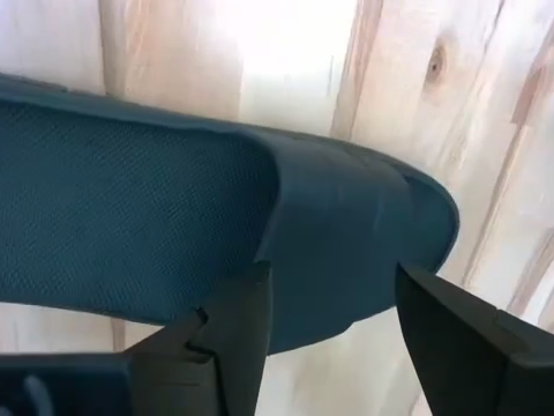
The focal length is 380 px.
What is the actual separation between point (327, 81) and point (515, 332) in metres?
0.15

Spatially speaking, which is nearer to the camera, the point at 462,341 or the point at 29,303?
the point at 462,341

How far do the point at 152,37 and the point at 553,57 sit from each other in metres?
0.22

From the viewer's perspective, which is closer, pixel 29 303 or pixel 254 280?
pixel 254 280

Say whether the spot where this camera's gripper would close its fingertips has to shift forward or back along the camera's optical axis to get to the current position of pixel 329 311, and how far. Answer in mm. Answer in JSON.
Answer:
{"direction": "forward", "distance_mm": 64}

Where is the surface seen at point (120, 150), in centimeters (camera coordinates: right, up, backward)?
(-6.3, 2.3, -15.6)

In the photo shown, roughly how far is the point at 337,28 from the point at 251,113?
0.06m

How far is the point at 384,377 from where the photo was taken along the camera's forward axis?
0.938 feet

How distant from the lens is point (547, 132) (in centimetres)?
22.5

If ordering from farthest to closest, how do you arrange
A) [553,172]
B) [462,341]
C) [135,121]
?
[553,172]
[135,121]
[462,341]

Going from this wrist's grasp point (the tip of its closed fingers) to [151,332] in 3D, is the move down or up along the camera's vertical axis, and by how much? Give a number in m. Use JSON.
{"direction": "down", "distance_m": 0.050}

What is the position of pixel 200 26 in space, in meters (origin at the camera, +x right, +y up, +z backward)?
(-0.032, 0.076, -0.159)

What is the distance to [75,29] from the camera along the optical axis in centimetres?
15.0

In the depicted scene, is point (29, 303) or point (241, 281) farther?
point (29, 303)

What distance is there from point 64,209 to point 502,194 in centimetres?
25.0

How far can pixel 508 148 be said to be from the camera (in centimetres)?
22.3

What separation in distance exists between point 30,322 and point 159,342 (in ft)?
0.57

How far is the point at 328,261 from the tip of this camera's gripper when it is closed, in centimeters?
4.6

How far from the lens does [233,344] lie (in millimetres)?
67

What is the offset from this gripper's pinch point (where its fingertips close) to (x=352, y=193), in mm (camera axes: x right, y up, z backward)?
(12, 25, -36)

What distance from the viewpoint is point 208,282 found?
0.599 ft

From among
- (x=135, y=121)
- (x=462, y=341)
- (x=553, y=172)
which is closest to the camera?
(x=462, y=341)

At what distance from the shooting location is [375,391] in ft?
0.95

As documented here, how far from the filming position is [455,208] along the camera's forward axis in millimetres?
197

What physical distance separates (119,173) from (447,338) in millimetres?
138

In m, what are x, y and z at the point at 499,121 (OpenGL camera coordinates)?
(0.133, 0.051, -0.214)

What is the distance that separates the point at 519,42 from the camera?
0.20 m
